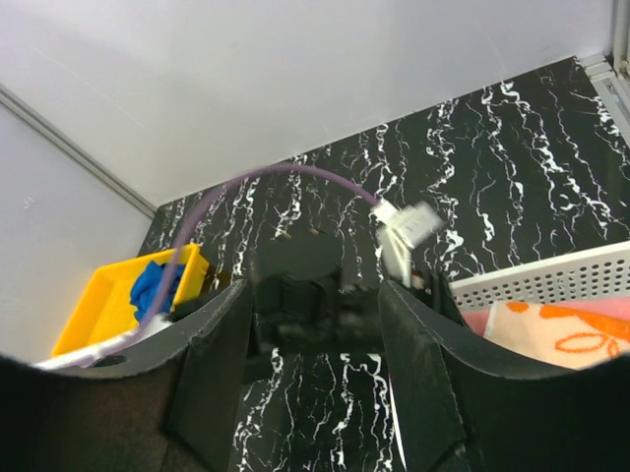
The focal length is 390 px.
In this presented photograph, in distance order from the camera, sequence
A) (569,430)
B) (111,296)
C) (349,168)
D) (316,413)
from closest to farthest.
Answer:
(569,430), (316,413), (349,168), (111,296)

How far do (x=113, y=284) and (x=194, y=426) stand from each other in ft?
3.545

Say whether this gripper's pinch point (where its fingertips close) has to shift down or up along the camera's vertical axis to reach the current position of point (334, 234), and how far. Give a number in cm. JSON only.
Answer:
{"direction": "up", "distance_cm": 3.0}

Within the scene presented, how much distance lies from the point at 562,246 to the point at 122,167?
3.438 ft

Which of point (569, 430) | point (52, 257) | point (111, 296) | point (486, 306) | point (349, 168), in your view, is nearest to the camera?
point (569, 430)

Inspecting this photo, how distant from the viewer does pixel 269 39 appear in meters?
0.732

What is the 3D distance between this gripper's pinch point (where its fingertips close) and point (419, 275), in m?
0.197

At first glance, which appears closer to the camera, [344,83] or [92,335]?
[344,83]

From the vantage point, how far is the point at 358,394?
539mm

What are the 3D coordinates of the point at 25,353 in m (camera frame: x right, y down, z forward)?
(-0.641, 0.247, 0.832)

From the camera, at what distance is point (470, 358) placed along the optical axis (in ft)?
0.245

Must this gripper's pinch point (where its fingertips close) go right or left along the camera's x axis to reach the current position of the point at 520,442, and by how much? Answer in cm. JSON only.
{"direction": "right", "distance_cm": 3.0}

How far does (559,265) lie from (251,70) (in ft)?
2.172

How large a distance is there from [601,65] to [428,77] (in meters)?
0.293

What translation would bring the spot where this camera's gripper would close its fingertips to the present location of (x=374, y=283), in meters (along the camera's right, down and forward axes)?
(0.092, 0.051, 0.481)

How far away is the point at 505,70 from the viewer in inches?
29.05

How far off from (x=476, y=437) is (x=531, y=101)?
2.536 feet

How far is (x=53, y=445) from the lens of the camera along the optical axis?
0.145 feet

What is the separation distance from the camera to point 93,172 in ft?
3.420

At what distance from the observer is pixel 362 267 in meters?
0.662

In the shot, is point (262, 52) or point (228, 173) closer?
point (262, 52)

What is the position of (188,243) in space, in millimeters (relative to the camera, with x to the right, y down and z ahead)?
(-330, 8, 975)

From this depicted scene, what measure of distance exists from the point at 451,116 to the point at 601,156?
286 mm

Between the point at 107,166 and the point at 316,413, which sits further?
the point at 107,166

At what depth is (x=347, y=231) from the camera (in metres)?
0.726

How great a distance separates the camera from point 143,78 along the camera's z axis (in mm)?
822

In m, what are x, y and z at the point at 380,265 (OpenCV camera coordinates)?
(0.102, 0.043, 0.644)
